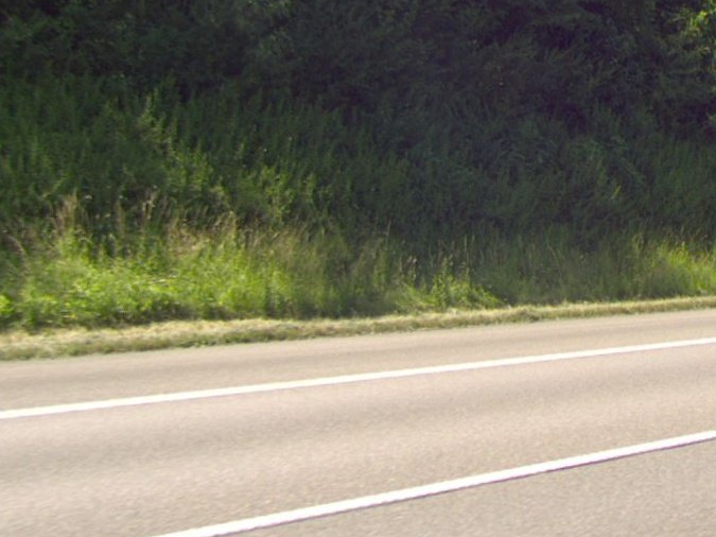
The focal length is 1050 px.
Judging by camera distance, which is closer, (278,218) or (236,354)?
(236,354)

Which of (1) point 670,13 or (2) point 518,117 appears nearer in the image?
(2) point 518,117

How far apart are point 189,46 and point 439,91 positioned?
19.6 feet

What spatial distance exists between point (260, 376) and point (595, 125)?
703 inches

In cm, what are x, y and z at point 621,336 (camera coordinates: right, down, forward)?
(336, 86, 1316)

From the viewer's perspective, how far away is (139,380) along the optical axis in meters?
10.4

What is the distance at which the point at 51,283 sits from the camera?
15172mm

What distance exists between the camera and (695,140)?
96.2 feet

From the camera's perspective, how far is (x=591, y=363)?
10.8 m

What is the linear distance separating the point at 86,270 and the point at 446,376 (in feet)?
23.3

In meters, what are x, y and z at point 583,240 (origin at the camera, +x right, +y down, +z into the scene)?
(4.88, -0.58, 22.29)

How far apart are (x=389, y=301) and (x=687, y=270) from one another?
8.07m

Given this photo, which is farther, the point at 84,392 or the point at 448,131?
the point at 448,131

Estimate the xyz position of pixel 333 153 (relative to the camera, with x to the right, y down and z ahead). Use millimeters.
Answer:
(-432, -2244, 21673)

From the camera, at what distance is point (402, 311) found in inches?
674

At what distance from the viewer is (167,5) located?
21571 millimetres

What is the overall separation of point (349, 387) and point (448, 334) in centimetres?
436

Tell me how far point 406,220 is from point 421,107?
4.44 m

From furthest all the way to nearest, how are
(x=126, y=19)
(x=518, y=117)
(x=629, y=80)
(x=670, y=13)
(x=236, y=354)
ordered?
(x=670, y=13)
(x=629, y=80)
(x=518, y=117)
(x=126, y=19)
(x=236, y=354)

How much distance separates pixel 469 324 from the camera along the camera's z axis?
1508cm

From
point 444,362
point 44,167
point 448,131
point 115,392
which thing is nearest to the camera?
point 115,392

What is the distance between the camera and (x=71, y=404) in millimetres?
9007

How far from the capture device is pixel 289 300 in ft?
53.1
